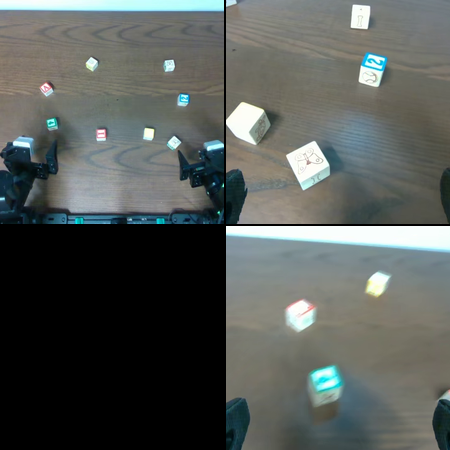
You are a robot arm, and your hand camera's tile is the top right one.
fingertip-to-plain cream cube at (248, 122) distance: 0.142 m
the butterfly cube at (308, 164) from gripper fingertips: 0.092 m
